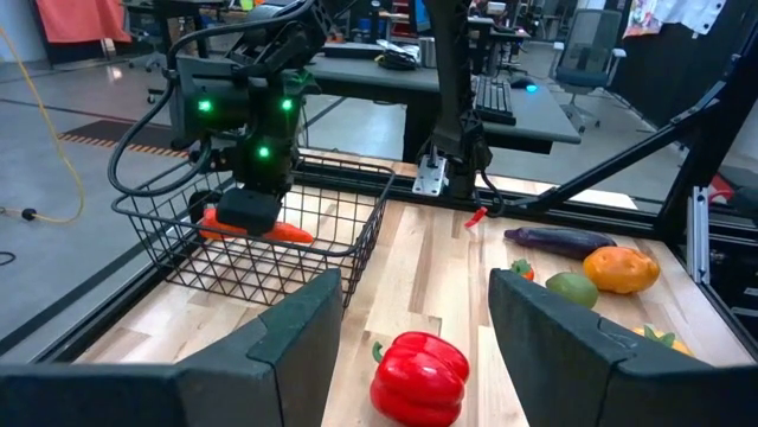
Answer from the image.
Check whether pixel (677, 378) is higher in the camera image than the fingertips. No.
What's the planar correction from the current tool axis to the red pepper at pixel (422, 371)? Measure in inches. Right by 0.9 in, down by 7.0 in.
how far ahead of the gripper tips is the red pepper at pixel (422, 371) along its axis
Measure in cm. 16.3 cm.
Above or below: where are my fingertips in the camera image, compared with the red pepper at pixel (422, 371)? Above.
